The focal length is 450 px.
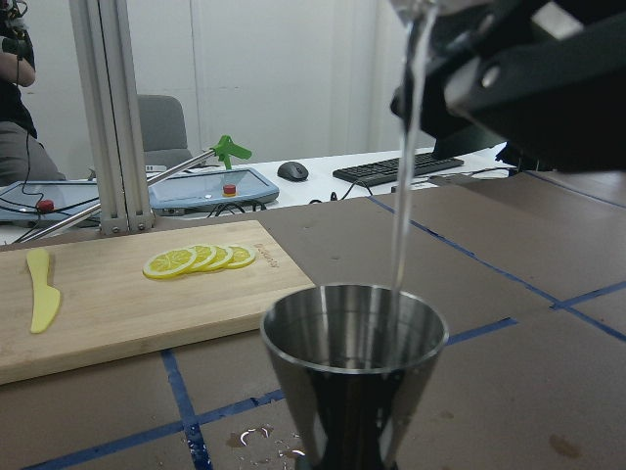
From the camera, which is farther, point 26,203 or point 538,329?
point 26,203

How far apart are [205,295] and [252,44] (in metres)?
2.350

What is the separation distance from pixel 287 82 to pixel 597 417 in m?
2.581

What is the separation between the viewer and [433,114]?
128 mm

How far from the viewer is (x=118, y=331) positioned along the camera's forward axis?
0.396m

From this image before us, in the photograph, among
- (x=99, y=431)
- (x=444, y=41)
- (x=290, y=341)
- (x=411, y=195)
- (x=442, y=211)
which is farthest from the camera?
(x=411, y=195)

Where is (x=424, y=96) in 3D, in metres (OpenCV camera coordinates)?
(0.031, -0.039, 0.125)

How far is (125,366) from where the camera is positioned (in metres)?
0.379

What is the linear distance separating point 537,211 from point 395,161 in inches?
27.76

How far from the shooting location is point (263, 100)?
2.645m

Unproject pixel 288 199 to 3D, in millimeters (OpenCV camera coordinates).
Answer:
(-63, -94, 1119)

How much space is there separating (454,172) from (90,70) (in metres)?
1.050

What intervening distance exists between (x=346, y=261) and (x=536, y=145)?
487 millimetres

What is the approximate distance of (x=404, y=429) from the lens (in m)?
0.160

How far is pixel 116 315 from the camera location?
1.370ft

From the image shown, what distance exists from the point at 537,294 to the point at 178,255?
40.6cm

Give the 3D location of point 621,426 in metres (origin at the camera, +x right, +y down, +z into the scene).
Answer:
(0.226, 0.138, 0.331)

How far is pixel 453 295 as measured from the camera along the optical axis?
1.648ft

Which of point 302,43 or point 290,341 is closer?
point 290,341

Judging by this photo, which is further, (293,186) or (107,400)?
(293,186)

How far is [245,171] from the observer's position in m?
1.225

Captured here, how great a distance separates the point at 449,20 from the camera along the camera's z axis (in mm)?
108

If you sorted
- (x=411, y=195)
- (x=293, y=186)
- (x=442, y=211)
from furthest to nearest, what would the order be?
(x=293, y=186) > (x=411, y=195) > (x=442, y=211)
